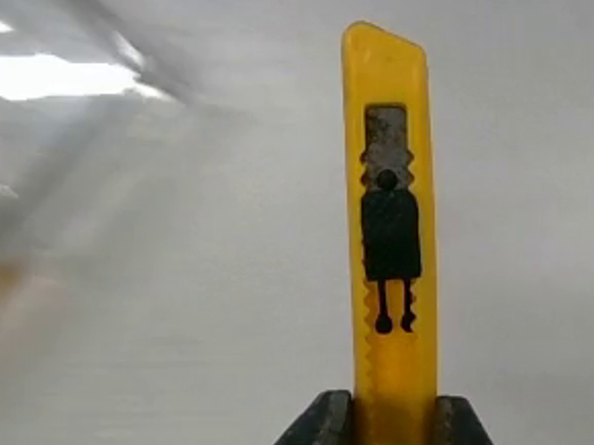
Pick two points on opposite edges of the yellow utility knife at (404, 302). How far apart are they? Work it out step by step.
True size: about 1.4 cm
Edge pixels: (351, 304), (435, 302)
Size in pixels = sqrt((435 - 351)^2 + (304 - 302)^2) = 84 px
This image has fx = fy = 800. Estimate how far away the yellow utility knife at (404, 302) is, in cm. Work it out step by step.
Distance = focal length * true size / size in pixels = 800 * 1.4 / 84 = 13.3 cm
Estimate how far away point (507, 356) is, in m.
0.270
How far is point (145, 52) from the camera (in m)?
0.249
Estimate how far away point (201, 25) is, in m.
0.248
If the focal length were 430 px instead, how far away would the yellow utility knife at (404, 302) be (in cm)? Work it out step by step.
Distance = focal length * true size / size in pixels = 430 * 1.4 / 84 = 7.2 cm
